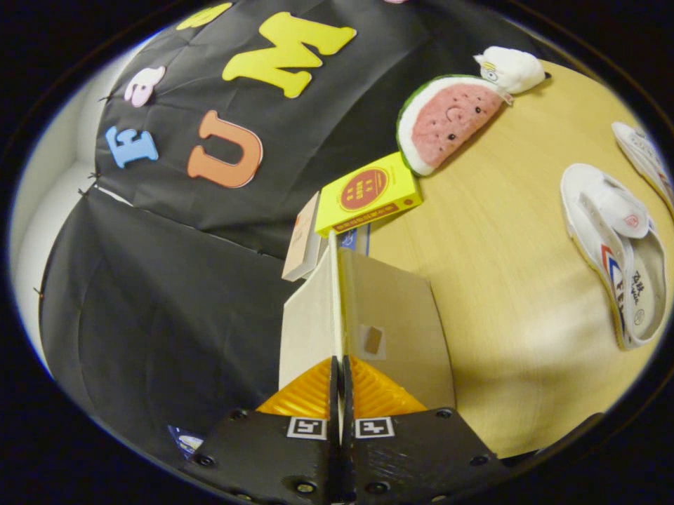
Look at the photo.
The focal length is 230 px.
Prompt: In this image, is the spot at (197, 144) over 500 mm away from the camera?
Options: No | Yes
Response: Yes

Prompt: Depth estimate for the spot at (478, 362), please.
Options: 206 mm | 126 mm | 77 mm
Response: 206 mm

Prompt: Does the spot at (453, 367) lie farther from the camera than the spot at (301, 225)?
Options: No | Yes
Response: No

Prompt: What distance is there between the spot at (356, 245) and the spot at (478, 362)?
Options: 858 mm | 396 mm
Response: 396 mm

Prompt: whats closer to the camera the spot at (325, 198) or the spot at (442, 294)
Options: the spot at (325, 198) | the spot at (442, 294)
Response: the spot at (442, 294)

Prompt: What's the depth to the spot at (356, 245)?
Options: 801 mm | 537 mm
Response: 537 mm

Prompt: Tell me the distance between the spot at (301, 225) and the spot at (453, 367).
Options: 1202 mm | 2355 mm | 614 mm
Response: 614 mm

Prompt: How much is the distance from the spot at (325, 198) to the spot at (442, 294)?
Options: 411 mm | 230 mm
Response: 411 mm

